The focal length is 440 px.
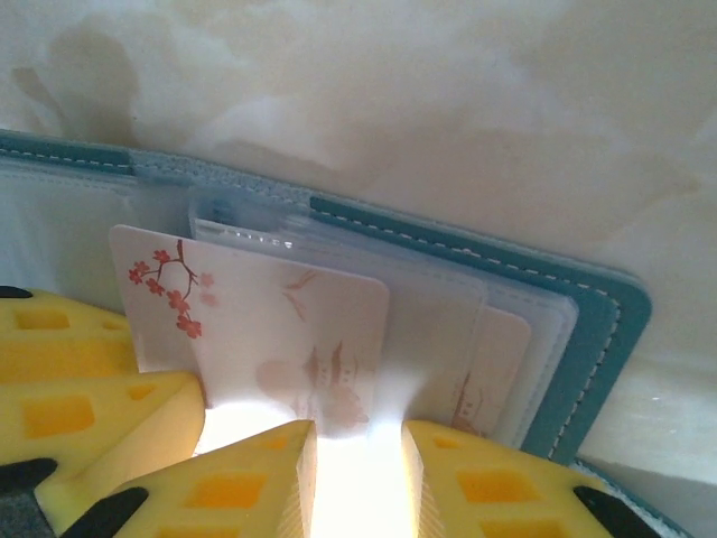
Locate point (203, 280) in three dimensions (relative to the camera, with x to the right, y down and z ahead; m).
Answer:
(-0.030, 0.001, 0.085)

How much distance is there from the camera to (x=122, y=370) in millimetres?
99

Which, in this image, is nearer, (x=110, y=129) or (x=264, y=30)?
(x=264, y=30)

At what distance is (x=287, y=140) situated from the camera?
0.08m

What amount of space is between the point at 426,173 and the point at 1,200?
0.336 feet

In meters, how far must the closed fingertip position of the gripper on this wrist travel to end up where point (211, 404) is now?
0.04

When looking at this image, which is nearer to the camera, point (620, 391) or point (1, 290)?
point (620, 391)

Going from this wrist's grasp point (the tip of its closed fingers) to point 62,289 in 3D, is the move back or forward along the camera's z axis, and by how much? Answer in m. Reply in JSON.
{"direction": "forward", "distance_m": 0.018}

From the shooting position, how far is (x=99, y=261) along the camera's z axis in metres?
0.10

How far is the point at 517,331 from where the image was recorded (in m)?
0.07

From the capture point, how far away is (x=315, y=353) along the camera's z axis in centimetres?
8.8

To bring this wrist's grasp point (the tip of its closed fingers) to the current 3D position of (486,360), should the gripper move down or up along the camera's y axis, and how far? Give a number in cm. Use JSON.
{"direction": "up", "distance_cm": 2.0}

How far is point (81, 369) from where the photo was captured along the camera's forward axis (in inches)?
3.71

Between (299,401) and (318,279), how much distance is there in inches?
1.20

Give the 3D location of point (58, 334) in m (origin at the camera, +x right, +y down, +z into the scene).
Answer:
(-0.063, 0.013, 0.092)

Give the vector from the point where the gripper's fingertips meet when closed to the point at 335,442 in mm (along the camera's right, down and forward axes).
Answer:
(-6, 2, 5)

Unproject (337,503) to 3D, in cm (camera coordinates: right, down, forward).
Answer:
(-0.5, 5.9, 11.2)

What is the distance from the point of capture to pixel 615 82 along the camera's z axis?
5.6 centimetres

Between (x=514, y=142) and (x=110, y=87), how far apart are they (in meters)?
0.08

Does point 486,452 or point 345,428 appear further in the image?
point 345,428

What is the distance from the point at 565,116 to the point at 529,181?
0.033ft

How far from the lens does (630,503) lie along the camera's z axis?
8.3cm

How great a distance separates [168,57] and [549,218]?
0.07 meters

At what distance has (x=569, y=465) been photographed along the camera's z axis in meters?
0.08

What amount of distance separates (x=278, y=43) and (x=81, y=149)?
2.12 inches
